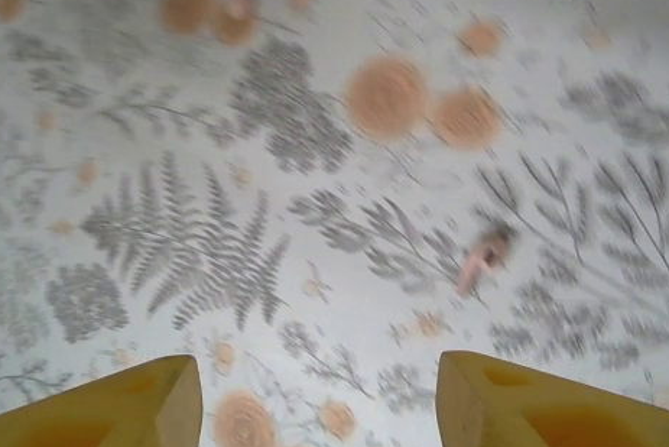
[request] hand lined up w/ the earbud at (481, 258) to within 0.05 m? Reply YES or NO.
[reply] NO
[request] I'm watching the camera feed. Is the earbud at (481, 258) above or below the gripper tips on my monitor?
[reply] The earbud at (481, 258) appears above the gripper tips in the image.
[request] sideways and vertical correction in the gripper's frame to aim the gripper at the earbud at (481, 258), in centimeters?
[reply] It's 7.7 cm right and 7.5 cm down.
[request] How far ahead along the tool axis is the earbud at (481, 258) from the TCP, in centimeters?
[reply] The earbud at (481, 258) is 14.3 cm ahead.
